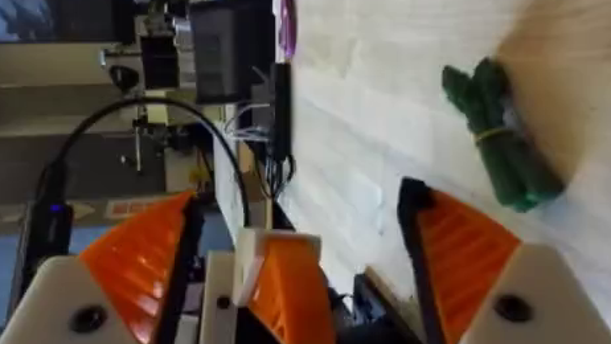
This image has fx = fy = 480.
does the camera sit more than 5 inches from the vegetable located at 504,138
A) Yes B) No
-> A
How far is the point at 37,129 from me, looking through this camera?
A) 386.5 inches B) 110.0 inches C) 724.4 inches D) 206.2 inches
-> D
Tell me which of the point at 553,130 and the point at 441,19 is more distant from the lens.
A) the point at 441,19 B) the point at 553,130
-> A
distance camera the point at 80,36
A) 337.6 inches B) 955.8 inches C) 200.6 inches D) 568.0 inches
-> C
Estimate the distance between the camera and the point at 97,311.
A) 8.8 inches B) 5.2 inches C) 3.1 inches D) 14.8 inches
-> B
